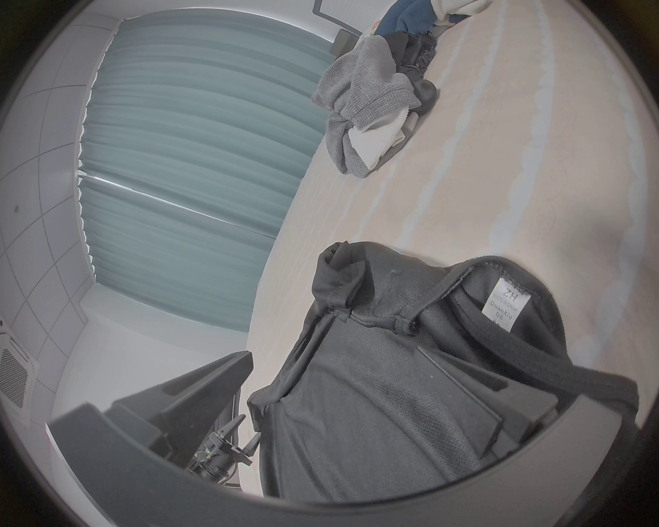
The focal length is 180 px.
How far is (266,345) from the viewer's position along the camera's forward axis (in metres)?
0.516

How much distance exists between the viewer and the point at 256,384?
49.7 centimetres

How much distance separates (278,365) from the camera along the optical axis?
35.8 centimetres

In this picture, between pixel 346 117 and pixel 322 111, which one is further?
pixel 322 111

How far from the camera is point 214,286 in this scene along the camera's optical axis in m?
1.810

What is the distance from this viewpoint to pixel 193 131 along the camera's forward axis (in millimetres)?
954

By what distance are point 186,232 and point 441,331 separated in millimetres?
1966

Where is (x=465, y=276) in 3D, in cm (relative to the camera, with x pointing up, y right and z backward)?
(-0.7, 7.5, -8.3)

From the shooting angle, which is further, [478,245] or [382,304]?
[382,304]

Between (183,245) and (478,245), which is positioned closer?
(478,245)

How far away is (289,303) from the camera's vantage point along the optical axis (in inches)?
16.57

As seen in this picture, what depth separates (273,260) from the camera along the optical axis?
971mm

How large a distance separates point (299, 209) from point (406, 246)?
66.9 cm

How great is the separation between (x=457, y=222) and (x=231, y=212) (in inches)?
65.52

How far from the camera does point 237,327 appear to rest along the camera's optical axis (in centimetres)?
226.7

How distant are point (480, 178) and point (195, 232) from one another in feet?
6.314

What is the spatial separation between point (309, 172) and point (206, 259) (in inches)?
55.72

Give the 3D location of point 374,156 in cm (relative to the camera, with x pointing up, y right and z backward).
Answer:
(14.3, 6.1, -21.1)

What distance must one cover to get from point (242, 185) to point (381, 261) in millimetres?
1526

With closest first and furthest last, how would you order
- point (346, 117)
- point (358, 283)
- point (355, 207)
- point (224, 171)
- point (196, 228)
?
point (358, 283) → point (346, 117) → point (355, 207) → point (224, 171) → point (196, 228)

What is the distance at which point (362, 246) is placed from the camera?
17.8 centimetres

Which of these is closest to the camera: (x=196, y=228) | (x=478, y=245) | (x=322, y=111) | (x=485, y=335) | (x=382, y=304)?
(x=485, y=335)

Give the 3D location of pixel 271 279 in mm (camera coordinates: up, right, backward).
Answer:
(-72, -270, -814)
